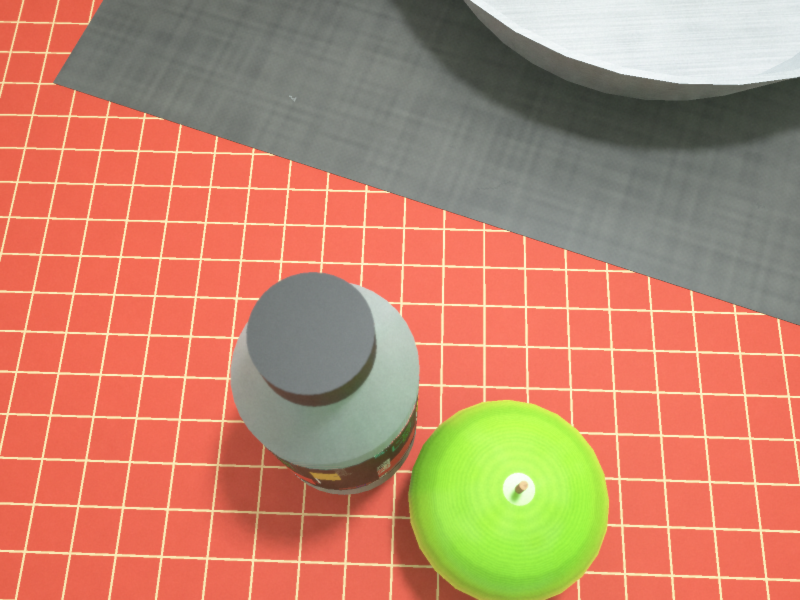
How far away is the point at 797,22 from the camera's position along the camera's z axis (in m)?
0.337

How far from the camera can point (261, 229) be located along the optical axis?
311 mm

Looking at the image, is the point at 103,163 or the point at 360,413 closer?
the point at 360,413

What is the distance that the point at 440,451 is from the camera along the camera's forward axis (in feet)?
0.766

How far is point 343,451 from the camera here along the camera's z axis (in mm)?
203

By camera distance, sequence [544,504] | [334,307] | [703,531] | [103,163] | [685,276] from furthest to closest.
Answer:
[103,163]
[685,276]
[703,531]
[544,504]
[334,307]

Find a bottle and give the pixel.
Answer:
[328,382]

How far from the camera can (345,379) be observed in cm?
17.8

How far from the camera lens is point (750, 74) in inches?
12.92

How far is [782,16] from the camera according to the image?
0.338m

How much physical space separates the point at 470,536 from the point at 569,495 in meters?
0.030

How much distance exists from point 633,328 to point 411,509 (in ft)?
0.376

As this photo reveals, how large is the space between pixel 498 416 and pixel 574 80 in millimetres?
162

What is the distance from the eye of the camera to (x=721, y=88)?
0.948ft

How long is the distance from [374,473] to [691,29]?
23.5 centimetres

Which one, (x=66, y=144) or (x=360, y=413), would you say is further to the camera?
(x=66, y=144)

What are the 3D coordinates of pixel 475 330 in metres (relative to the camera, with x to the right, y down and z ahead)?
(0.029, 0.012, 0.296)

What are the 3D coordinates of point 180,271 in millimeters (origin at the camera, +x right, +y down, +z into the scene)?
(-86, -11, 305)
